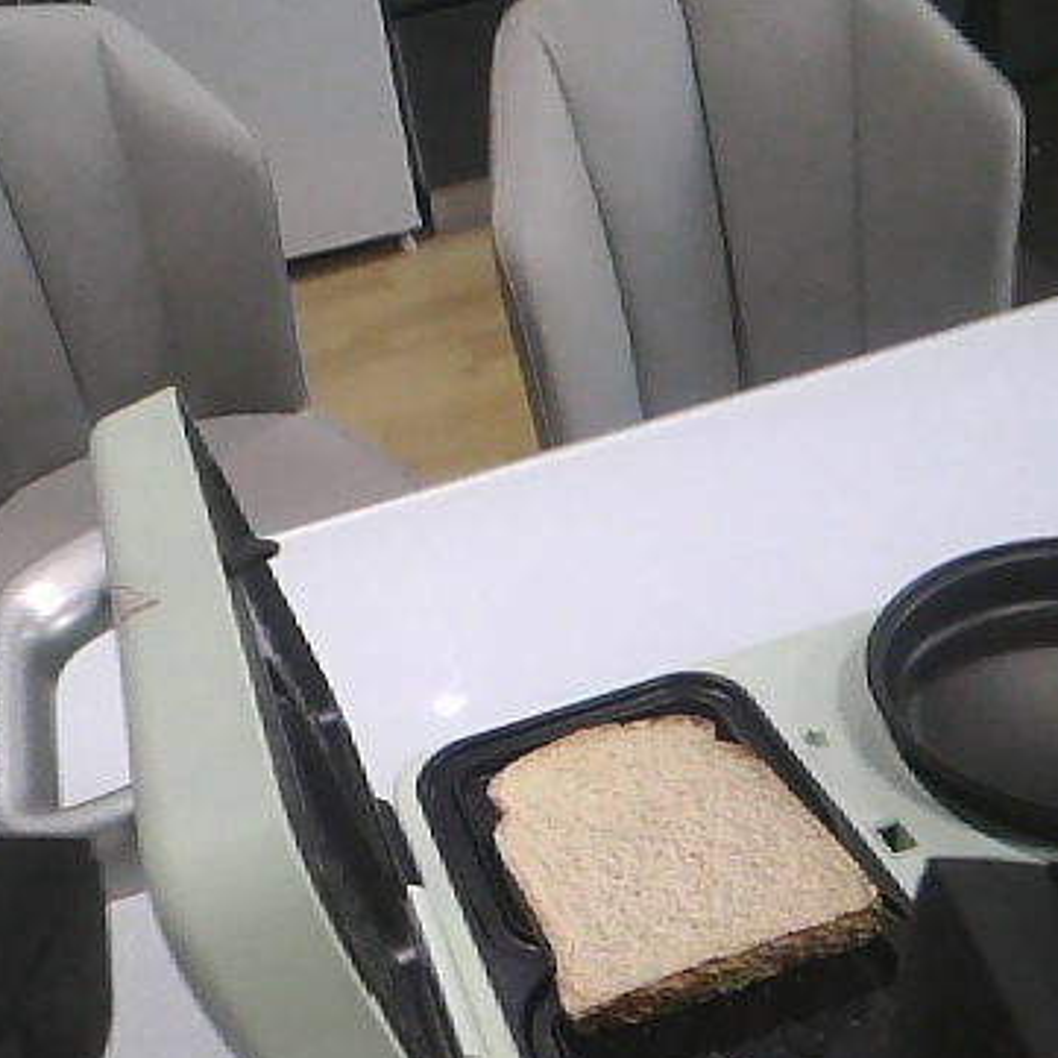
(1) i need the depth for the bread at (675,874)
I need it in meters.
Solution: about 0.476 m
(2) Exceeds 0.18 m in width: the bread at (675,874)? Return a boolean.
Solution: false
